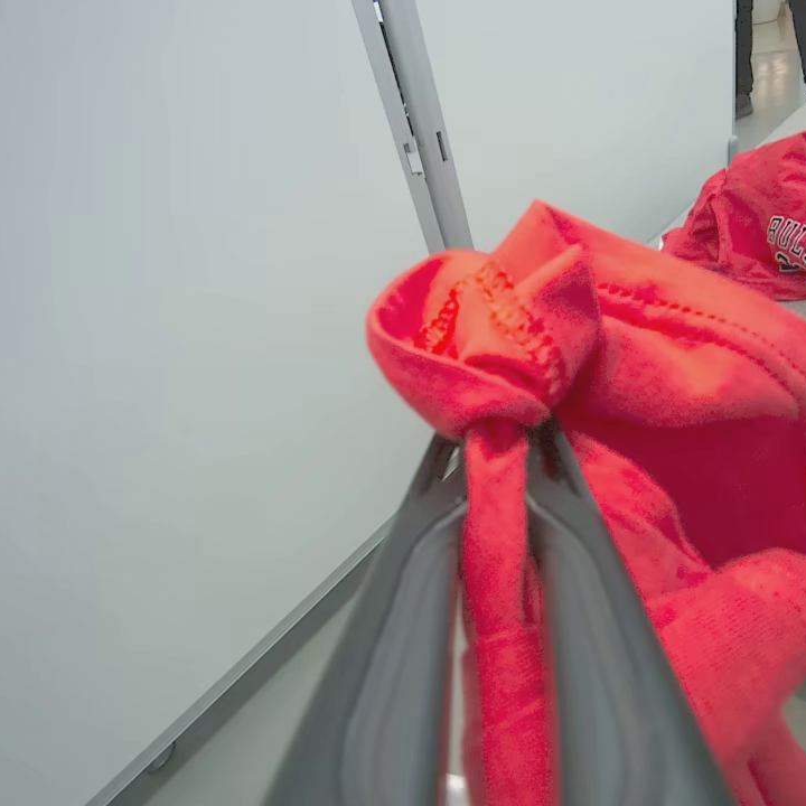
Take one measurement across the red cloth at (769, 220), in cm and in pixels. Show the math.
Actual size ≈ 13.3 cm
Opposite edges: (746, 152), (797, 298)
Apparent size = √((797 − 746)² + (298 − 152)²) = 155 px
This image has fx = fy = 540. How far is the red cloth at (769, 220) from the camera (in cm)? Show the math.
Depth = focal length × actual size / apparent size = 540 × 13.3 / 155 = 46.3 cm
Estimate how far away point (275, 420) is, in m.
0.600
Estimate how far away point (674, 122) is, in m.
1.056
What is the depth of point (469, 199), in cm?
72.3
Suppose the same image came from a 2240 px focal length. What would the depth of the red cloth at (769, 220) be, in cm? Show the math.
Depth = focal length × actual size / apparent size = 2240 × 13.3 / 155 = 192.2 cm
